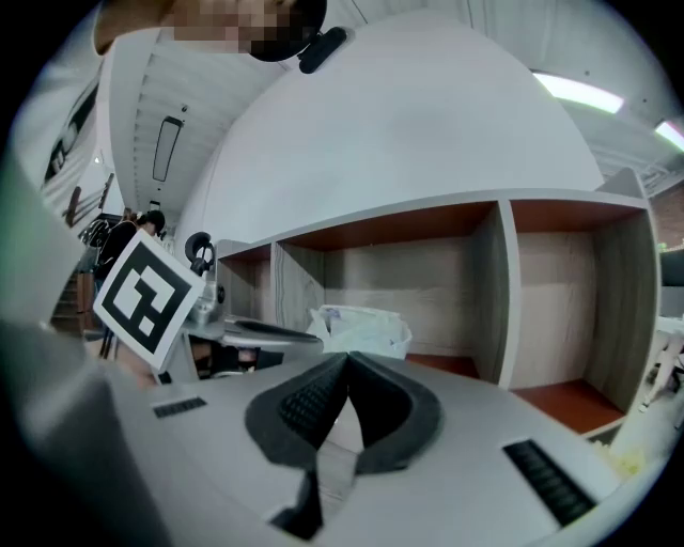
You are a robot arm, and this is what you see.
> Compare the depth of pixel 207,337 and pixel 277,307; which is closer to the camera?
pixel 207,337
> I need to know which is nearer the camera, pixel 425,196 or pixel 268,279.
pixel 425,196
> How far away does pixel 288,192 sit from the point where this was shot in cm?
44.6 cm
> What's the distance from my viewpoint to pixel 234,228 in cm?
63.8 cm
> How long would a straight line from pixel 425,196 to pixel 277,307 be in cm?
31.9 cm
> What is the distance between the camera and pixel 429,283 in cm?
25.3 cm
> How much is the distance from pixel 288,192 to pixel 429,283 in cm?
45.2 cm
